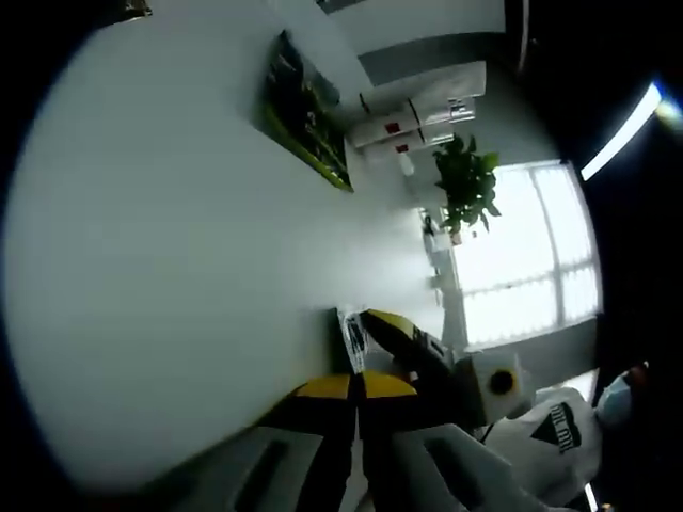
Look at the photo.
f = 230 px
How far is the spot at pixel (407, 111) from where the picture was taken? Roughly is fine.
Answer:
0.25 metres
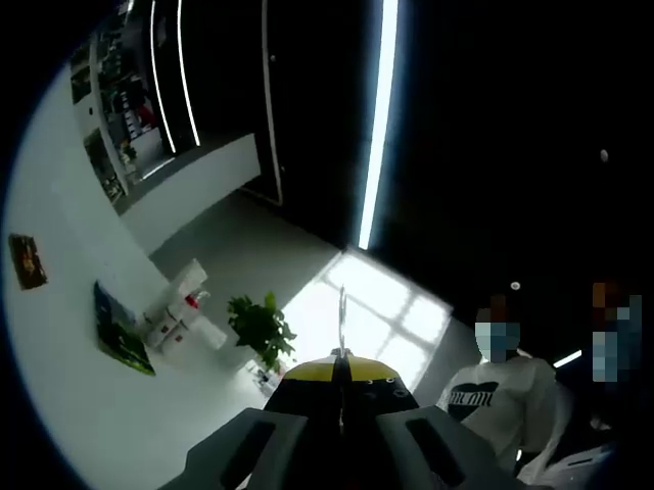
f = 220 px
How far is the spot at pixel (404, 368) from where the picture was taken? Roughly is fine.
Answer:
2.14 metres
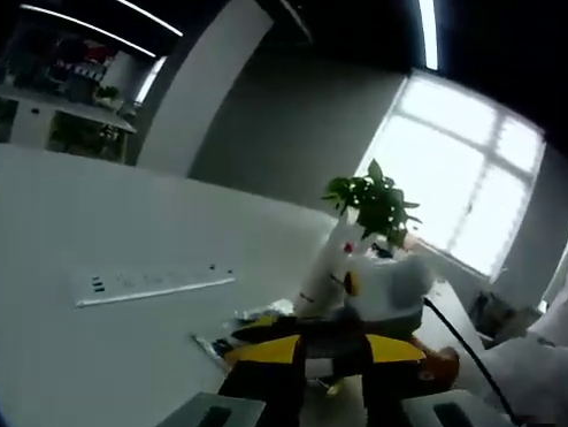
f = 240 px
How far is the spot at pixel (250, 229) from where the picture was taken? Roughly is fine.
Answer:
0.61 metres
